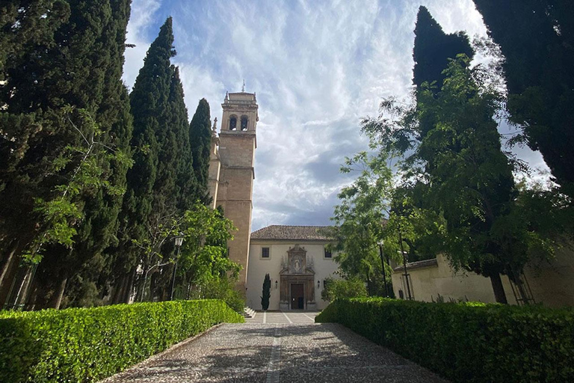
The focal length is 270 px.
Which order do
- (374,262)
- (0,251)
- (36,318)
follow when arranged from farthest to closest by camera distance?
(374,262) > (0,251) > (36,318)

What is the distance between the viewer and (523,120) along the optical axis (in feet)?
20.3

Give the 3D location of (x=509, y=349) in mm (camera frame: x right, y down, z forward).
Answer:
(2599, 1848, 3100)

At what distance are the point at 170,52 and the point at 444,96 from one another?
12.1 meters

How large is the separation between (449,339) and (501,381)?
0.96 meters

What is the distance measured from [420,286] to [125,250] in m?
13.9

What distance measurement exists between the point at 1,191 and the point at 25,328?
12.6 feet

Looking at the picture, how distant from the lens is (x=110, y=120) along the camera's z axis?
7.84m

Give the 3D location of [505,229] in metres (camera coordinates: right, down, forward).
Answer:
(4.71, 0.81, 5.71)

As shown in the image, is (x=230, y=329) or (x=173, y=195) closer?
(x=230, y=329)

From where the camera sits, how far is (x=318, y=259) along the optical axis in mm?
29938

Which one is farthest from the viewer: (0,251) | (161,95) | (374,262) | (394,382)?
(374,262)

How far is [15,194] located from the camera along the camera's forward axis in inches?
214

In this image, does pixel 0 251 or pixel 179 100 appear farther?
pixel 179 100

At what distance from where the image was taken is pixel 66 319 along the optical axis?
3.54 m

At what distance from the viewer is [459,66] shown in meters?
7.63

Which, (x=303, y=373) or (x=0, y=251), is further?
(x=0, y=251)

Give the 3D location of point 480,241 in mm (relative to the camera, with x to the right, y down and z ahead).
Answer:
(4593, 1199, 6305)

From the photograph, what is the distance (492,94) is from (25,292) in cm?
1301

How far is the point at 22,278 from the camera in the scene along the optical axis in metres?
6.97

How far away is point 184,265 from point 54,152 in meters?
8.06

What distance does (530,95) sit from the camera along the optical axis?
19.3ft

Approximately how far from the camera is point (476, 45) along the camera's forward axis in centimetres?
823
